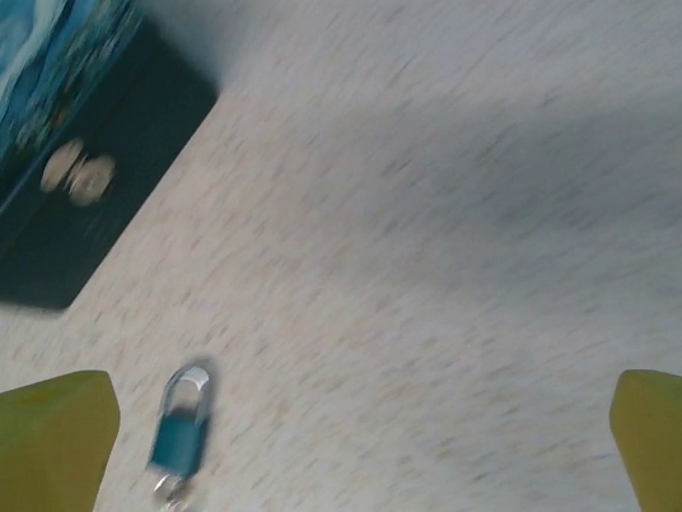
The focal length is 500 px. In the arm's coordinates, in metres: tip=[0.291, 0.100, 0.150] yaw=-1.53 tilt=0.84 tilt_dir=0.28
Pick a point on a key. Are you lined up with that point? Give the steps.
Key: at (166, 488)
Spot straight below the gripper: (441, 393)
Error right in the image ~ -0.135 m
Error up in the image ~ -0.044 m
Image right, in the arm's axes = (cos(yaw), sin(yaw)) = (cos(-1.53), sin(-1.53)) = (0.041, -0.999)
Image up, in the arm's axes = (-sin(yaw), cos(yaw)) = (0.999, 0.041)
Move = error right * image right + error up * image up = -0.135 * (0.041, -0.999) + (-0.044) * (0.999, 0.041) = (-0.049, 0.133) m
Goal = tip + move = (0.291, 0.100) + (-0.049, 0.133) = (0.242, 0.233) m
Distance to move = sqrt((-0.049)**2 + 0.133**2) = 0.142 m
Lined up (within 0.02 m)? 0.142 >= 0.02, so no
